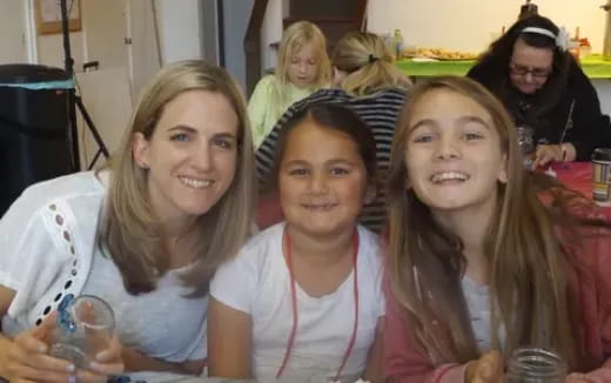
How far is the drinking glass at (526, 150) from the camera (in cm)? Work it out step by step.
Edge pixels: (524, 126), (530, 169)
Physical size ≈ 15.1 cm
Apparent size = √((530 − 524)² + (169 − 126)²) = 43 px
Focal length ≈ 750 px
Depth = focal length × physical size ÷ apparent size = 750 × 15.1 ÷ 43 = 263.4 cm
